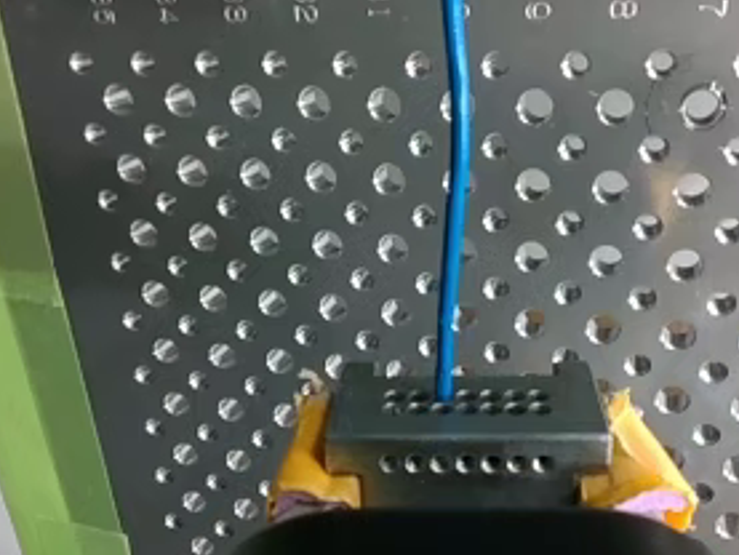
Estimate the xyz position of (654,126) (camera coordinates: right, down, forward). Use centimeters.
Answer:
(7.0, -3.7, 19.3)

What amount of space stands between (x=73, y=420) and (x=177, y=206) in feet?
0.32

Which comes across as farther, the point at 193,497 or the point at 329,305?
the point at 193,497

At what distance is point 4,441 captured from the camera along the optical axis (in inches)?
12.31

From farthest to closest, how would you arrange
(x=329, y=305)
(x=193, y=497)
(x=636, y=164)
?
(x=193, y=497) > (x=329, y=305) > (x=636, y=164)

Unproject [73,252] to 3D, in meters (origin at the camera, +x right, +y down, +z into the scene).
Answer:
(-0.094, -0.008, 0.268)

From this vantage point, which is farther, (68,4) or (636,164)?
(68,4)

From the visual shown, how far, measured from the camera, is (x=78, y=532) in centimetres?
31.8

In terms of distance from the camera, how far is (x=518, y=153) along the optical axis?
20.7cm

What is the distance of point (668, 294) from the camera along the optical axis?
0.680 feet

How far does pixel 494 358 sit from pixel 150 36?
0.431ft

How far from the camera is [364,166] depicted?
0.22 metres

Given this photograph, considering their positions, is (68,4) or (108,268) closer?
(68,4)

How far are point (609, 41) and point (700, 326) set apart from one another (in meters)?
0.08

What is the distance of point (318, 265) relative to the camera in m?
0.24

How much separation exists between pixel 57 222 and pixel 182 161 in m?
0.05

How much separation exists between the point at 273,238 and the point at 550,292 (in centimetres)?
8.3

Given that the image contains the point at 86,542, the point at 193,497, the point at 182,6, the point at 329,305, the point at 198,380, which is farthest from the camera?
the point at 86,542

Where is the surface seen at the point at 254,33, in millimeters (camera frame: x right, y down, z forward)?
(-30, -64, 220)

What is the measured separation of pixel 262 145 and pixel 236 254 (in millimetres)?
36

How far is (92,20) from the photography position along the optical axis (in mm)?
235

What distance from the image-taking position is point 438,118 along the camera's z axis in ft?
0.69

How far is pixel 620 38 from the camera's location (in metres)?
0.19
